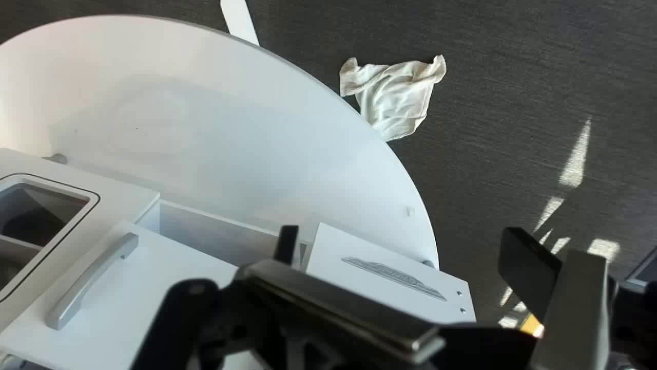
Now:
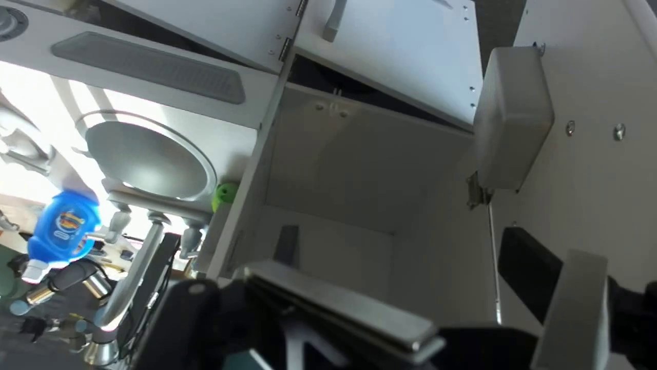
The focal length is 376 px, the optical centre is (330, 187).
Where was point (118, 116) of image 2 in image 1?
out of view
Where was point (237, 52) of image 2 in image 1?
out of view
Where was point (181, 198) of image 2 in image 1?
out of view
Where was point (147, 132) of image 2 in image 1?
out of view
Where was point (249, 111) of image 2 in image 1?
out of view
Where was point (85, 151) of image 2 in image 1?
out of view
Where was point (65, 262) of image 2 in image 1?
out of view
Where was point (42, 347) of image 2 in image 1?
out of view
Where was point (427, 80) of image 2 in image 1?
out of view
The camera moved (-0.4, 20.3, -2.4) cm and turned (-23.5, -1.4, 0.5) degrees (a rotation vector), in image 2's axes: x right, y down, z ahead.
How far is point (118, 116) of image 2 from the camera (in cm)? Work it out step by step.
Same point in image 1: out of view, so can't triangulate
Estimated depth: about 39.1 cm
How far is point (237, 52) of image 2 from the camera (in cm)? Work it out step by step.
Same point in image 1: out of view, so can't triangulate
Estimated depth: about 42.0 cm
